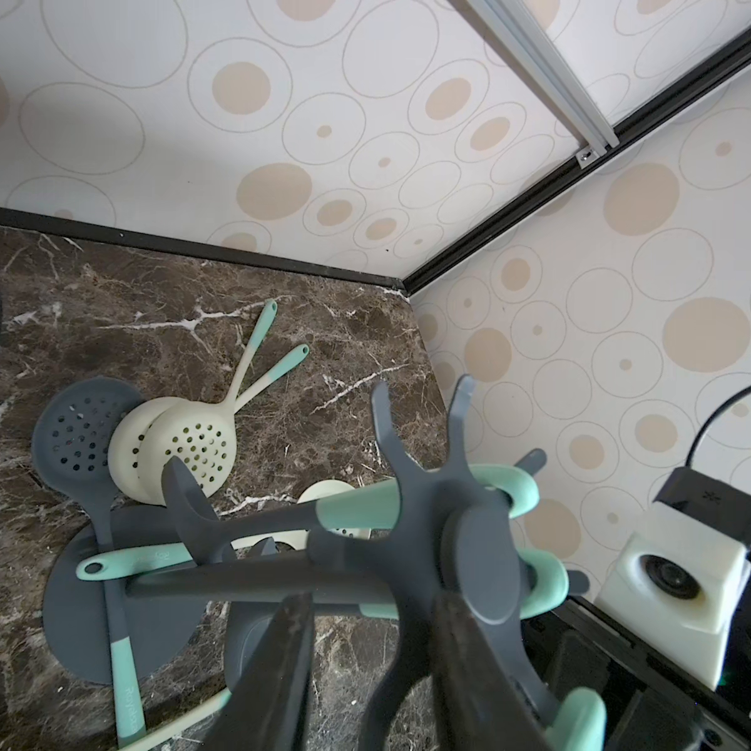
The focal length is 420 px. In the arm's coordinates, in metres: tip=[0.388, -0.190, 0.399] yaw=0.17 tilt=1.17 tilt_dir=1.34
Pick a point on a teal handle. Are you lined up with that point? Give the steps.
Teal handle: pixel (127, 697)
Going straight down, the gripper lands at: (50, 638)
Error right in the picture ≈ 0.066 m
Error up in the picture ≈ -0.040 m
Picture right, in the arm's axes = (cos(yaw), sin(yaw)) = (cos(0.17), sin(0.17)) = (0.986, 0.169)
Picture up, in the arm's axes = (-sin(yaw), cos(yaw)) = (-0.169, 0.986)
Move = error right × picture right + error up × picture up = 0.066 × (0.986, 0.169) + (-0.040) × (-0.169, 0.986) = (0.072, -0.028) m
New position = tip + move = (0.388, -0.190) + (0.072, -0.028) = (0.460, -0.218) m
Distance to move = √(0.072² + (-0.028)²) = 0.077 m
Lined up (within 0.02 m)? 0.077 ≥ 0.02, so no
